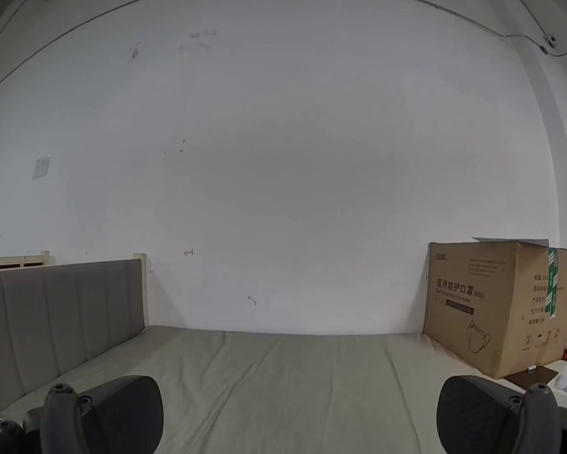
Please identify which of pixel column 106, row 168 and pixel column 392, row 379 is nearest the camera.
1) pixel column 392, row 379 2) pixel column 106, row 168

1)

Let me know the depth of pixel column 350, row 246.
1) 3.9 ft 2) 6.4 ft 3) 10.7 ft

1)

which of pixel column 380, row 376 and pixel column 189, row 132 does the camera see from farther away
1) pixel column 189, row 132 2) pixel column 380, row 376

1)

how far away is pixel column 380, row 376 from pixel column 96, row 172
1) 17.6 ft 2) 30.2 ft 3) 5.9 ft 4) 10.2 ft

3)

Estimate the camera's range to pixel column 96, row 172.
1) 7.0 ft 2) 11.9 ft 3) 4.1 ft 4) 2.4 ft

3)

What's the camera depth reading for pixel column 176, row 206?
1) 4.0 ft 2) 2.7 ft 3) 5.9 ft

1)

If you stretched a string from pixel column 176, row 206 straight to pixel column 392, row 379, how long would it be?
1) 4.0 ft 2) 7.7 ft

1)

